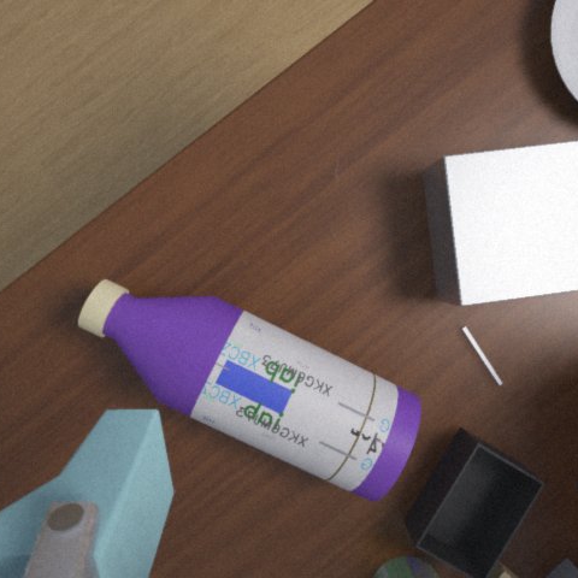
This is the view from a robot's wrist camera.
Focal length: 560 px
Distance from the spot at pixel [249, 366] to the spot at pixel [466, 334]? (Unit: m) 0.148 meters
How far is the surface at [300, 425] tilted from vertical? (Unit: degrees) 83°
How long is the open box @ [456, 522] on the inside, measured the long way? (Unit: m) 0.069 meters
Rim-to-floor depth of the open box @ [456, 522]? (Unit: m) 0.033 meters
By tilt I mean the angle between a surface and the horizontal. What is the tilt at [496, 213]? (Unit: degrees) 0°
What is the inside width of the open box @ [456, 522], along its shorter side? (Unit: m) 0.046 meters
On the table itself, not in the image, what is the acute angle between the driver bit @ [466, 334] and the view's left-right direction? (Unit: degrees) 56°
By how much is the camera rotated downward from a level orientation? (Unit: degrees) 88°
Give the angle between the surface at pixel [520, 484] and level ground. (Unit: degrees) 90°
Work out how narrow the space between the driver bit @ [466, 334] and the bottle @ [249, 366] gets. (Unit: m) 0.055 meters
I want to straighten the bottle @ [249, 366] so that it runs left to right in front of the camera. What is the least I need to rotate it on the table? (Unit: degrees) 27°
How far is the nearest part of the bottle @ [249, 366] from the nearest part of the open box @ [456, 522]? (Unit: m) 0.041 meters
